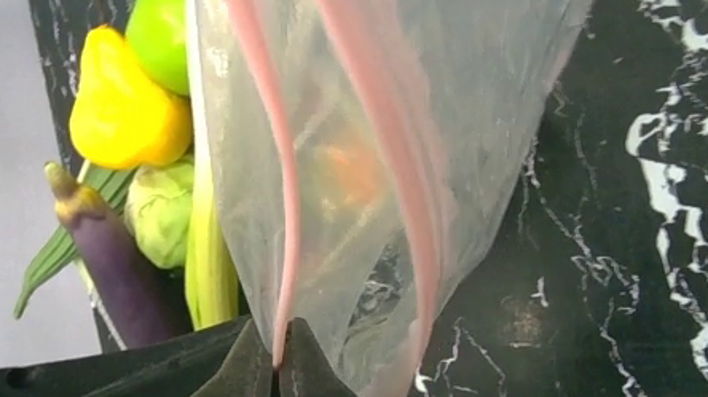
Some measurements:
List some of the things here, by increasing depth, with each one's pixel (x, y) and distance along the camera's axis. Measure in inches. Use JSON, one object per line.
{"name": "green cabbage", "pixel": [158, 200], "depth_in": 17.6}
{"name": "purple eggplant", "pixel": [137, 300], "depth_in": 18.1}
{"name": "green okra", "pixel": [59, 251], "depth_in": 21.3}

